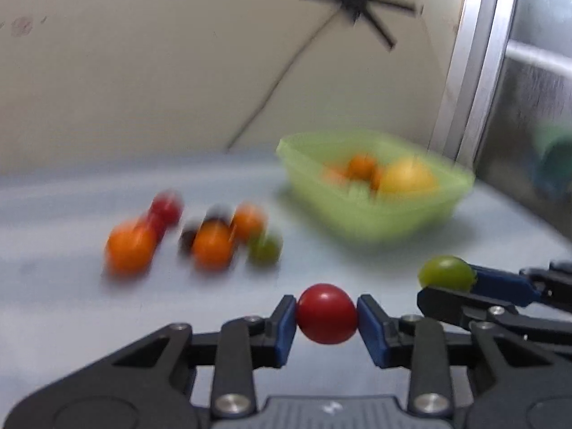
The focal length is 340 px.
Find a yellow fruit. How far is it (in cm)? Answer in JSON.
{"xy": [407, 176], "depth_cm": 32.3}
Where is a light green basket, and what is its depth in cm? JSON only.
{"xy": [357, 214], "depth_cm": 28.1}
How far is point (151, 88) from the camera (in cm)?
39.6
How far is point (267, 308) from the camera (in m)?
0.223
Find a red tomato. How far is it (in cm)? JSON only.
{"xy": [327, 316], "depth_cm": 13.6}
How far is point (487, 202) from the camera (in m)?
0.446
